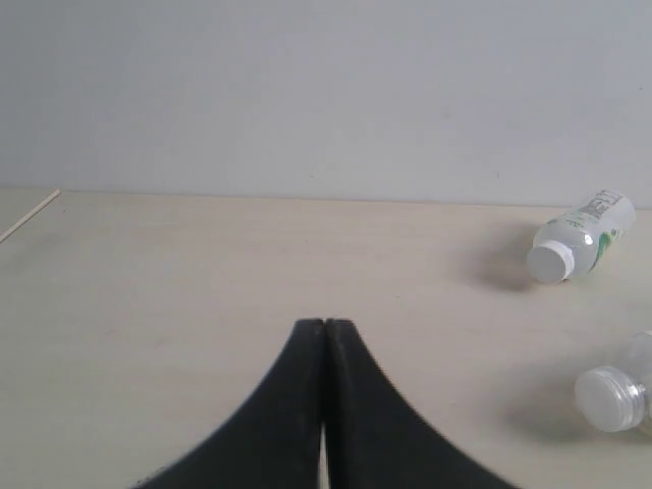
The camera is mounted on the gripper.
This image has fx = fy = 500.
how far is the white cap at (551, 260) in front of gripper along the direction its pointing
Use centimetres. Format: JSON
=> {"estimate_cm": 34.5}
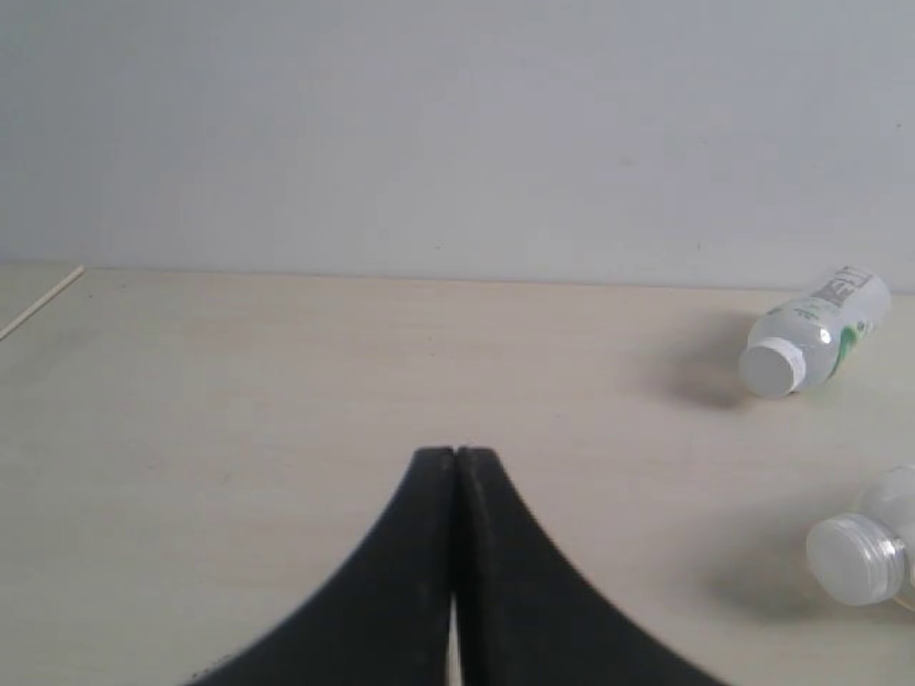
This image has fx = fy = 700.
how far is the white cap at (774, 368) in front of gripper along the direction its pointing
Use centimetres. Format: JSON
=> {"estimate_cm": 34.4}
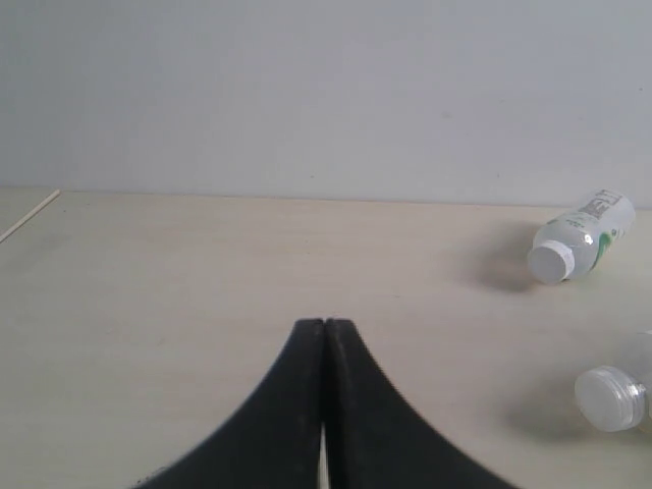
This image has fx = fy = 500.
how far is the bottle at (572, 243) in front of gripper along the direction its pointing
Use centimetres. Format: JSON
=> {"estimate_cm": 35.7}
